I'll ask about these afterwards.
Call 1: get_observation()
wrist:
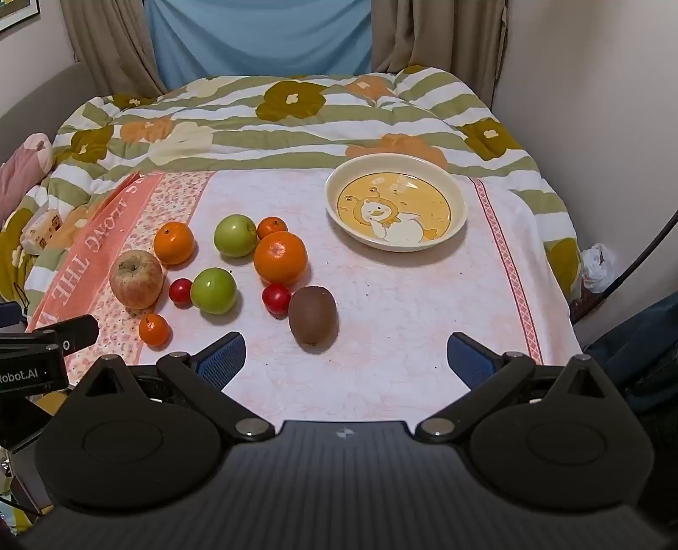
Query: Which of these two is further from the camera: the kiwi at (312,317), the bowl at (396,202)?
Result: the bowl
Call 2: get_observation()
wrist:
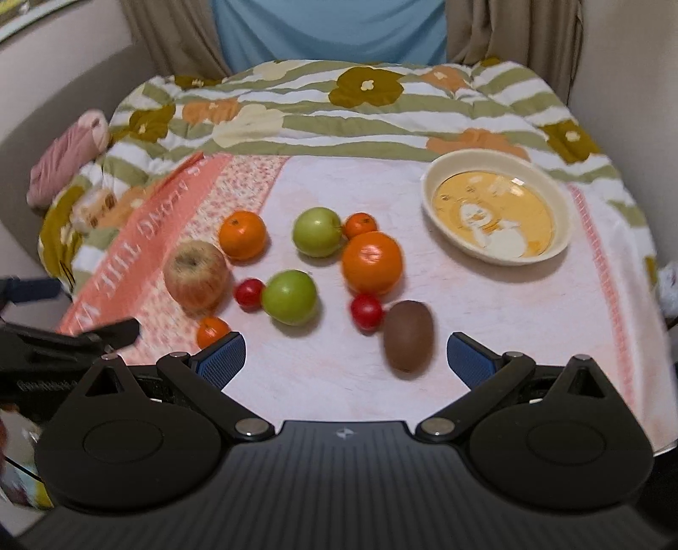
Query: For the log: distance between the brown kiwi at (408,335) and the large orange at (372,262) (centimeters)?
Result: 7.4 cm
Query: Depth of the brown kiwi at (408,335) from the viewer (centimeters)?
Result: 25.3 cm
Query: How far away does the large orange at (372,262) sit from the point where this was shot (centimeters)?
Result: 28.7 cm
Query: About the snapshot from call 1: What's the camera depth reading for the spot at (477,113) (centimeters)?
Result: 98.0 cm
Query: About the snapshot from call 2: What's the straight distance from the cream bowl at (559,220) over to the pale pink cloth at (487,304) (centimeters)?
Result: 16.0 cm
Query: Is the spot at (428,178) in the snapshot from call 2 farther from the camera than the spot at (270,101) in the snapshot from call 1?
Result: no
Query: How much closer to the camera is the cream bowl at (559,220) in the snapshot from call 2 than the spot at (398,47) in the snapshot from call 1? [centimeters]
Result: 76.7 cm
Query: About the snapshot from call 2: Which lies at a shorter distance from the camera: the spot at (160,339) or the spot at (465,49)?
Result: the spot at (160,339)
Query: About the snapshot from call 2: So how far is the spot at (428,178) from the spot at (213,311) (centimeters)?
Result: 29.6 cm
